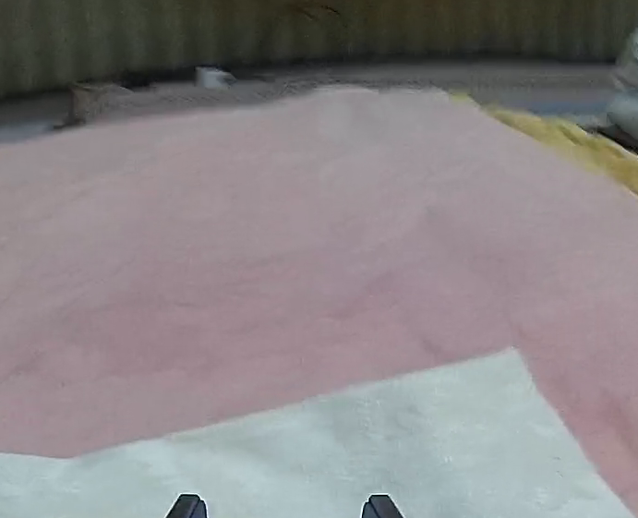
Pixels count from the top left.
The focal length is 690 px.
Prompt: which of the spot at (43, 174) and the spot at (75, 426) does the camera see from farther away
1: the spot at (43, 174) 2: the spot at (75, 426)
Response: 1

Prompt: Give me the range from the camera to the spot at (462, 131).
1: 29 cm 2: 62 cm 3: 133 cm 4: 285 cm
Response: 2

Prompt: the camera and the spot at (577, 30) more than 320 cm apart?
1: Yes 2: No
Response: 2

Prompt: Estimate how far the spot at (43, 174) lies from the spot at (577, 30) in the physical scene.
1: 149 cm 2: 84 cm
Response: 1

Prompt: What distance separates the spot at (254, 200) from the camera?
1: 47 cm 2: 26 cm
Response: 1

